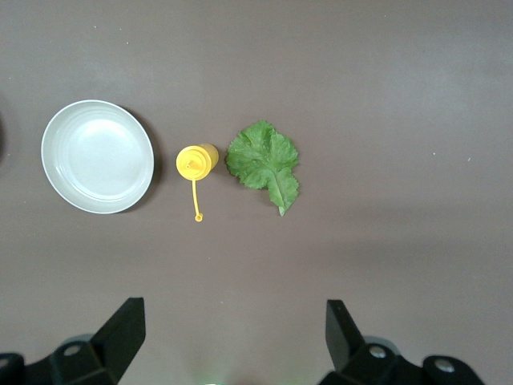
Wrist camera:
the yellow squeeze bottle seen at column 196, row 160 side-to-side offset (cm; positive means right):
-6.8
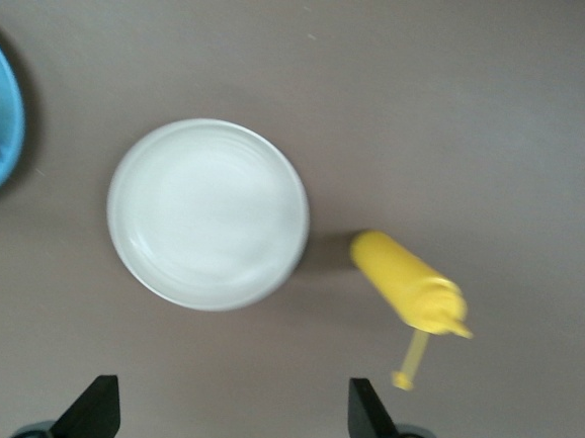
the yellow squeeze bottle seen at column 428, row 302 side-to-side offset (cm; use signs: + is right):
14.3
